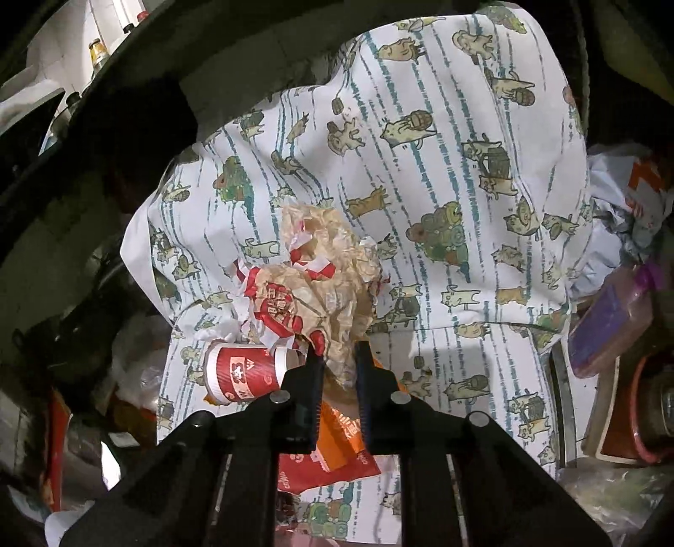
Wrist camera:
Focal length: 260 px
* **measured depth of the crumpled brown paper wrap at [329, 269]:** 119mm
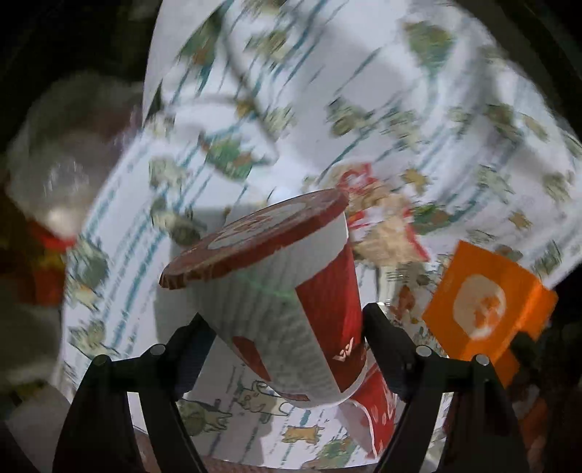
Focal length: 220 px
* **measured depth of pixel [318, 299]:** 74mm
